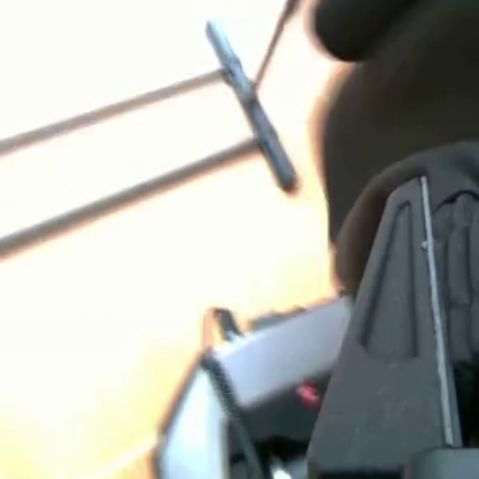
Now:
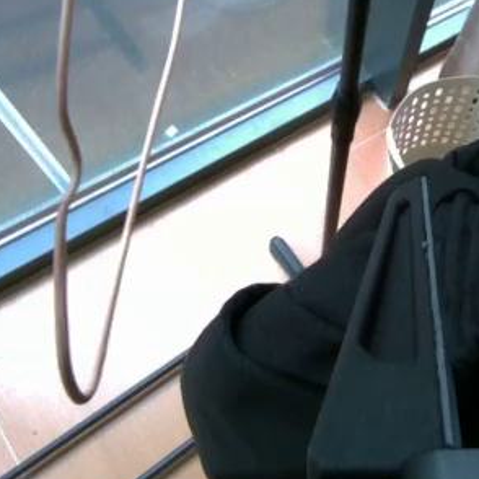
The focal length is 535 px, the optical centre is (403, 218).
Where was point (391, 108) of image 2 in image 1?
out of view
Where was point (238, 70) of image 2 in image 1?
out of view
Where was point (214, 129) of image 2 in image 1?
out of view
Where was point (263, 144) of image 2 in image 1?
out of view
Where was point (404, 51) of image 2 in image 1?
out of view
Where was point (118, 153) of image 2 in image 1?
out of view
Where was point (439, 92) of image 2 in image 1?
out of view
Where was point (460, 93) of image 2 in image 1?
out of view
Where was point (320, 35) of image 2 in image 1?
out of view
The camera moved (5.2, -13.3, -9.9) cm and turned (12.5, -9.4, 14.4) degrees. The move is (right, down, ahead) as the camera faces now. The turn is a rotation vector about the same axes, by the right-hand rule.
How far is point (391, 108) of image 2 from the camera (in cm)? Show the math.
Match in image 1: out of view, so can't triangulate
Estimated depth ~ 151.9 cm
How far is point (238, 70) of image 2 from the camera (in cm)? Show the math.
Match in image 1: out of view, so can't triangulate
Estimated depth ~ 123.6 cm
